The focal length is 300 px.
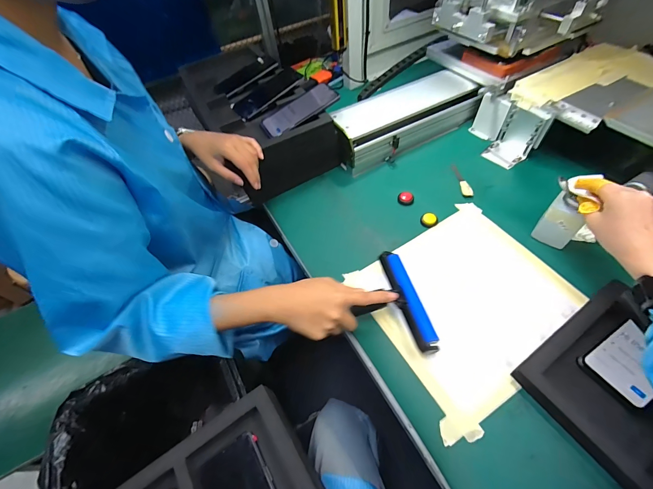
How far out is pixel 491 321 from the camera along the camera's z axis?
45.8 cm

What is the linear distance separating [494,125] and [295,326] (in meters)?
0.646

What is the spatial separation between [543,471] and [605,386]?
13.2cm

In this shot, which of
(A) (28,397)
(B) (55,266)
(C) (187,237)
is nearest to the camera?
(B) (55,266)

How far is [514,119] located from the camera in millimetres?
625

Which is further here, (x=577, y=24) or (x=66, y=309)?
(x=577, y=24)

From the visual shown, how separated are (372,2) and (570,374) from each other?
89.4 centimetres

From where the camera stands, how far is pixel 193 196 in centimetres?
53.9

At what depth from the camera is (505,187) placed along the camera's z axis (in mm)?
589

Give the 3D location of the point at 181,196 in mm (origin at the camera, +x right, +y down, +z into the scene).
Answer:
(-210, -70, 428)

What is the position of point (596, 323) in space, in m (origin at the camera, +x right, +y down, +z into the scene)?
(0.370, 0.109, 0.404)

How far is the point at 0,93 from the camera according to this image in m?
0.271

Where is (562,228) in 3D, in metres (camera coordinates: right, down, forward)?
(0.379, -0.026, 0.475)

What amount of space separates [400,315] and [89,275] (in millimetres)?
402

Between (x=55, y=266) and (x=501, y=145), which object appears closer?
(x=55, y=266)

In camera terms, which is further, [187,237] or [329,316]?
[187,237]

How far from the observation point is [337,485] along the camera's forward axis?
0.482 metres

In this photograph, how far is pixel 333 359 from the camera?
1002 millimetres

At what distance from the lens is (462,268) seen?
50.9cm

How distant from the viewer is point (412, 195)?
0.603 metres

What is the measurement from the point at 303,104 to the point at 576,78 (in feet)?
1.835

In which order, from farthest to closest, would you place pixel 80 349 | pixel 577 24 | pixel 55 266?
pixel 577 24, pixel 80 349, pixel 55 266

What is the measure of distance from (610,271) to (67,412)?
95.0 cm
